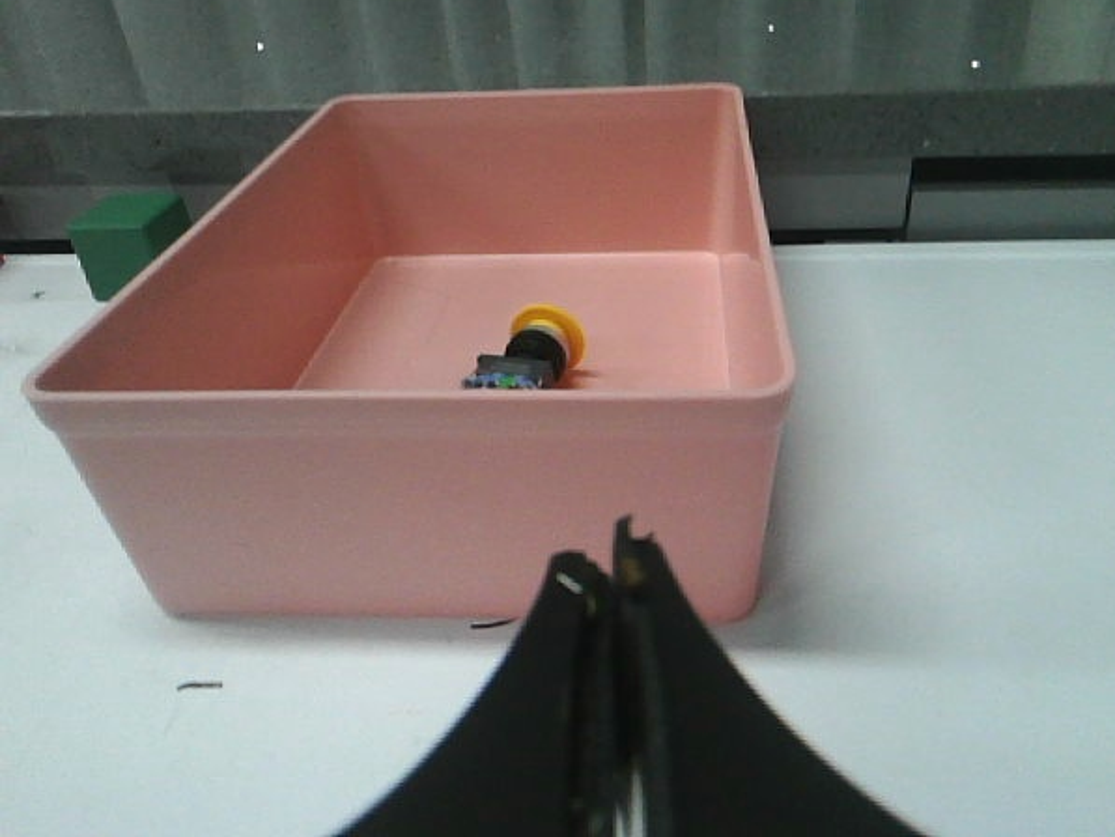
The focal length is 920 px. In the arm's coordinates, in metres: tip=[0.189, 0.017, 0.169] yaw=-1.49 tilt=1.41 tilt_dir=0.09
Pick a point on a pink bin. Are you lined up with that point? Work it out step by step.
Pink bin: at (264, 415)
Where the gripper would land if it went straight down: below the picture
Gap right in the picture: about -0.107 m
Gap up in the picture: about 0.149 m
Picture right, in the arm's axes = (cos(yaw), sin(yaw)) = (cos(-1.49), sin(-1.49)) = (0.081, -0.997)
Picture up, in the arm's axes = (-sin(yaw), cos(yaw)) = (0.997, 0.081)
Move = gap right * picture right + gap up * picture up = -0.107 * (0.081, -0.997) + 0.149 * (0.997, 0.081) = (0.140, 0.119) m
New position = tip + move = (0.189, 0.017) + (0.140, 0.119) = (0.329, 0.136) m
Length of the move = sqrt(0.140^2 + 0.119^2) = 0.184 m
Lined up (within 0.02 m)? 0.184 >= 0.02, so no
